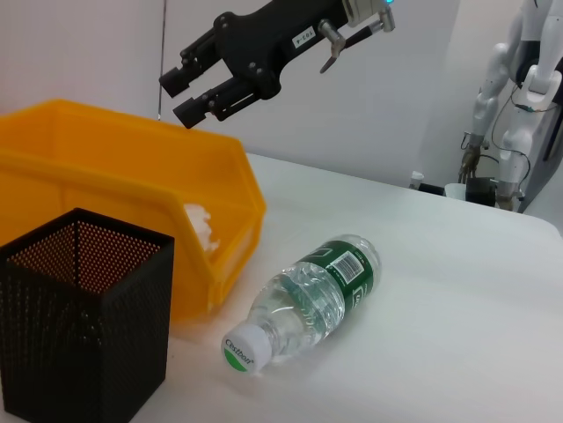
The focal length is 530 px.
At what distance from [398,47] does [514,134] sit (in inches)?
48.24

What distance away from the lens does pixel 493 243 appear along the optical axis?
64.1 centimetres

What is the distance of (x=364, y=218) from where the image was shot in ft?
2.150

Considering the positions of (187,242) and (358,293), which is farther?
(358,293)

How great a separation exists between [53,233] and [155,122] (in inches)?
7.48

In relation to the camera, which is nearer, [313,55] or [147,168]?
[147,168]

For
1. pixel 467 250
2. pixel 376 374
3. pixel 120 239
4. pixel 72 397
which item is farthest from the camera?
pixel 467 250

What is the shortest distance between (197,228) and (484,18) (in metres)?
1.999

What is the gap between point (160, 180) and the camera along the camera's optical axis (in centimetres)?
49.7

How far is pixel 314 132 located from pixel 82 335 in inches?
22.38

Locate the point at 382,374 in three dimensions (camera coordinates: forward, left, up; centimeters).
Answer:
(40.2, -7.9, -12.0)

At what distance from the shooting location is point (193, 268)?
0.377 metres

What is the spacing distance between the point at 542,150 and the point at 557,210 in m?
0.215

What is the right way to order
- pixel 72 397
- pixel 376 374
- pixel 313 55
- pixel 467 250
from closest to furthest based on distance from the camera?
pixel 72 397
pixel 376 374
pixel 467 250
pixel 313 55

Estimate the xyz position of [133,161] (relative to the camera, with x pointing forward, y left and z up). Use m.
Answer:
(0.496, 0.131, 0.048)

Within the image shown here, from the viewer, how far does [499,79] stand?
2.045 meters

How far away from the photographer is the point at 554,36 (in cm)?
165.3

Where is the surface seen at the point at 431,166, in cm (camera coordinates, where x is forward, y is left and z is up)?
(238.1, -69.0, 21.1)

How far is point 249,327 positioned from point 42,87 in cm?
35.4

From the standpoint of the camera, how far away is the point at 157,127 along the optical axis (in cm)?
48.3

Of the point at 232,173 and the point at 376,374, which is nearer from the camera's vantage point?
the point at 376,374

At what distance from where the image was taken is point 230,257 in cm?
41.5

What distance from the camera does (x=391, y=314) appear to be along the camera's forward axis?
0.477m
